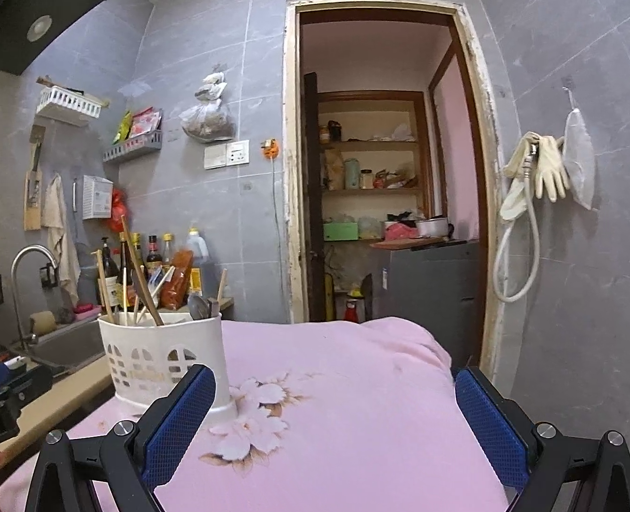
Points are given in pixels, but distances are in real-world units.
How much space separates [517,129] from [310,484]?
1173 millimetres

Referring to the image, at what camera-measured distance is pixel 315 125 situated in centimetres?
174.7

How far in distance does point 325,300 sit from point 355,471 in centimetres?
161.8

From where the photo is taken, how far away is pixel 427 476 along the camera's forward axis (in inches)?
7.19

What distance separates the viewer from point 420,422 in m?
0.264

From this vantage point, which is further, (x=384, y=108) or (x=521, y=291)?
(x=384, y=108)

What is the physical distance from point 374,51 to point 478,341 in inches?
82.06

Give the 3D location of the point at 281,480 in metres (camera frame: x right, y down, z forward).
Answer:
(-0.034, 0.199, 0.201)

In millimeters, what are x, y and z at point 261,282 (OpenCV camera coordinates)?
(-181, 88, 972)

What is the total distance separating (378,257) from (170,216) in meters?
1.030

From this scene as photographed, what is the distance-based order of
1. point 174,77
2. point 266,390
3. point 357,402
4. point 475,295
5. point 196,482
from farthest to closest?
1. point 475,295
2. point 174,77
3. point 266,390
4. point 357,402
5. point 196,482

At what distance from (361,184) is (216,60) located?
4.862 feet

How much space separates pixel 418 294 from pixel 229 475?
47.27 inches

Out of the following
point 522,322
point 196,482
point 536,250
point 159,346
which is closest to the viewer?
point 196,482

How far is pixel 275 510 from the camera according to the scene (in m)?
0.163

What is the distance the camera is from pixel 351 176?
2180mm

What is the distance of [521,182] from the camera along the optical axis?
2.364ft

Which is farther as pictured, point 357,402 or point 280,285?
point 280,285

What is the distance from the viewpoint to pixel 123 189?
1.018m

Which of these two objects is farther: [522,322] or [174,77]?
[174,77]

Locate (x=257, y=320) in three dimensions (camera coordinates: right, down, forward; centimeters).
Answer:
(-20.1, 22.3, 98.4)

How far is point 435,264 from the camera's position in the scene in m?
1.251

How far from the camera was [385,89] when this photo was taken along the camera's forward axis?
2.001 m
